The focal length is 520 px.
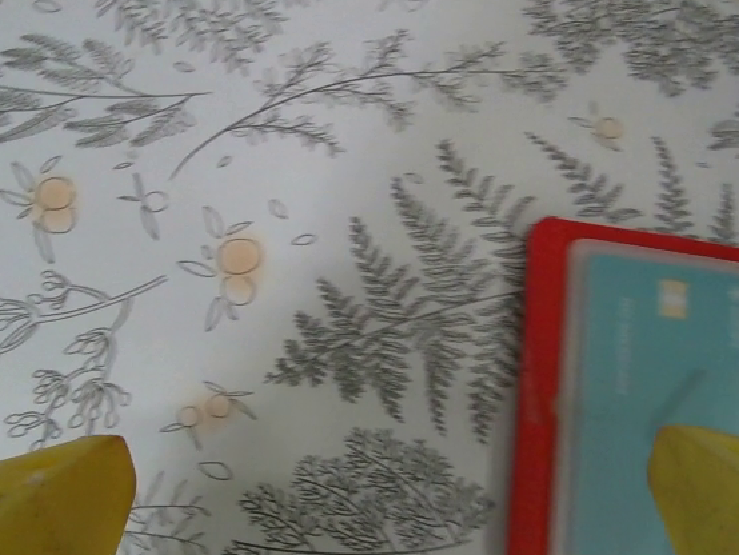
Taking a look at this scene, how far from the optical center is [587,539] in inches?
5.51

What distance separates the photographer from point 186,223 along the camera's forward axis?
0.511ft

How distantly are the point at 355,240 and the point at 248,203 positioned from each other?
0.034 metres

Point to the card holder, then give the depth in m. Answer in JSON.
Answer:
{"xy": [536, 399], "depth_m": 0.145}

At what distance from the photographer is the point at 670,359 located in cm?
14.7

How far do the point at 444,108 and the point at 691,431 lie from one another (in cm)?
11.8

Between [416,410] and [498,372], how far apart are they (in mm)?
27

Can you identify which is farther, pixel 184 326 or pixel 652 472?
pixel 184 326

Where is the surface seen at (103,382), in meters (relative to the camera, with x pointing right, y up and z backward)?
(-0.075, -0.030, -0.149)

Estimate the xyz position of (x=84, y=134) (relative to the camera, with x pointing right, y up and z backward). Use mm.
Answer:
(-87, 44, -158)

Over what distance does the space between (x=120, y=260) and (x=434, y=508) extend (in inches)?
4.57

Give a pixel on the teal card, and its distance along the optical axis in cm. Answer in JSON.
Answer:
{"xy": [643, 386], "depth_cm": 14.6}

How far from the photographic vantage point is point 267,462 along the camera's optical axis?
0.148 metres

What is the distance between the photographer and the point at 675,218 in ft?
0.541

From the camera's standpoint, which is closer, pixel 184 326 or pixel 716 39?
pixel 184 326

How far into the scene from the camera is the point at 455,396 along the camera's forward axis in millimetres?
154

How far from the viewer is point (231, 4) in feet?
0.545

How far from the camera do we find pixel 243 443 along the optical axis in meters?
0.149

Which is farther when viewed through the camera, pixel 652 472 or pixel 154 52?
pixel 154 52
